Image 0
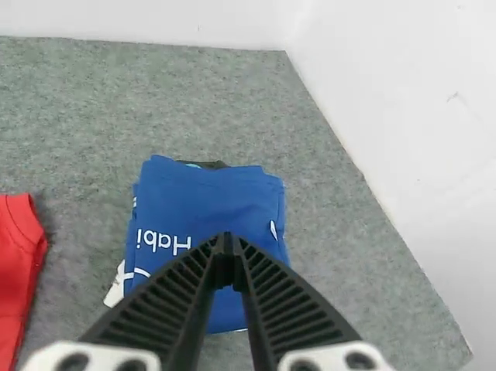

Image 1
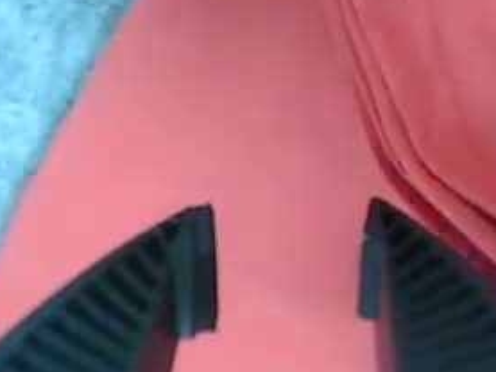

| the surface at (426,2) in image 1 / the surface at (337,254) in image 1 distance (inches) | 2.6 |
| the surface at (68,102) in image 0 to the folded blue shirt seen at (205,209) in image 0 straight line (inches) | 9.3 |
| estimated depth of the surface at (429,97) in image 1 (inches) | 7.4 |
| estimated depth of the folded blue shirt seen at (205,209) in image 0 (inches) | 14.2 |
